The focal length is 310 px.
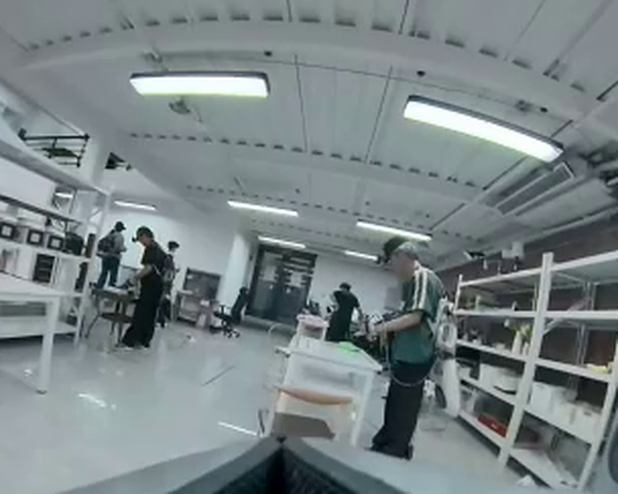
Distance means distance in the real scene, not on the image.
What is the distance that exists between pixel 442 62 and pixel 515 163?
5.816 ft

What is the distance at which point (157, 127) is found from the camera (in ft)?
12.104

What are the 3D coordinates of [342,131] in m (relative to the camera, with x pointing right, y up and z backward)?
(0.369, 1.241, -3.255)

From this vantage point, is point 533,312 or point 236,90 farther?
point 533,312

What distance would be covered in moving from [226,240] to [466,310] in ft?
12.265

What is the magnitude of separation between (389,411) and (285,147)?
10.414 feet

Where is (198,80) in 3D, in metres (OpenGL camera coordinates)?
(-0.803, 1.291, -2.131)

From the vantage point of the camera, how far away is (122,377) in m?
2.369

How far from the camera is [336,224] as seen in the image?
4846 millimetres

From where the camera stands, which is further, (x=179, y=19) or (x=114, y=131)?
(x=114, y=131)

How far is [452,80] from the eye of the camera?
7.225ft

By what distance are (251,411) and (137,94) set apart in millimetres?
3535

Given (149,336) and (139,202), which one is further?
(139,202)

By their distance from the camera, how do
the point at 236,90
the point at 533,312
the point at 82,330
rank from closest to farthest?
the point at 236,90
the point at 533,312
the point at 82,330

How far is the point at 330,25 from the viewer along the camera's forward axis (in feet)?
6.306

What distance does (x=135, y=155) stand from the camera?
13.630 ft

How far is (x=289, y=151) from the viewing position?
3.877 m

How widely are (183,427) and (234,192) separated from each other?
374.3 cm

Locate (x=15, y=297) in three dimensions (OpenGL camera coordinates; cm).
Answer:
(-176.9, -25.8, -135.2)

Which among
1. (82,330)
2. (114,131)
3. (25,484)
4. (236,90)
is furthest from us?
(114,131)

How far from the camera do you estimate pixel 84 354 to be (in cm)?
256.6

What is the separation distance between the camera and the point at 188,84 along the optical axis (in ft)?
7.141

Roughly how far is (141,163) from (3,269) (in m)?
3.618
